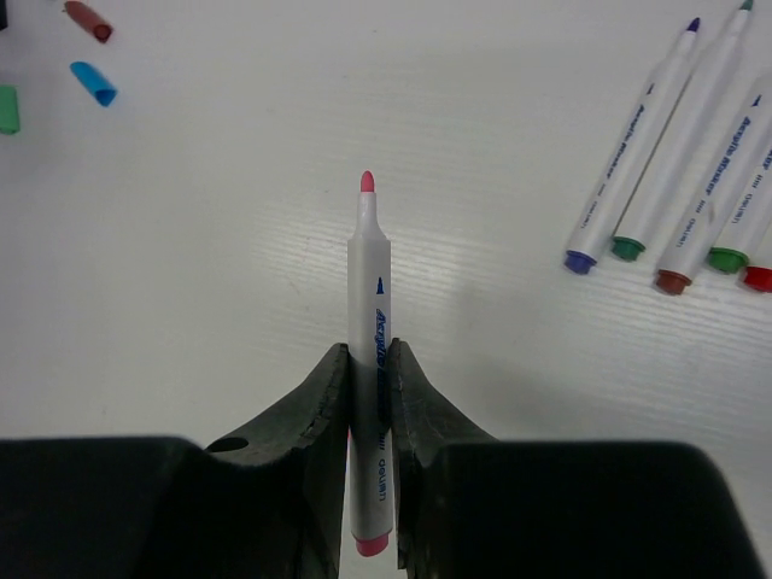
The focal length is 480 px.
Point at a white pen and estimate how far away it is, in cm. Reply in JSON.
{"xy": [653, 111], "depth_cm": 19.4}
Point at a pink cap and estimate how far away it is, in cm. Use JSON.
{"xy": [370, 548], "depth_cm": 13.2}
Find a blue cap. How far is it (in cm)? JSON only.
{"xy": [580, 264], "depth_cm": 19.8}
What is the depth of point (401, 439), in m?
0.078
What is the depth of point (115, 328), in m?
0.277
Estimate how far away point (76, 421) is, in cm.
28.2
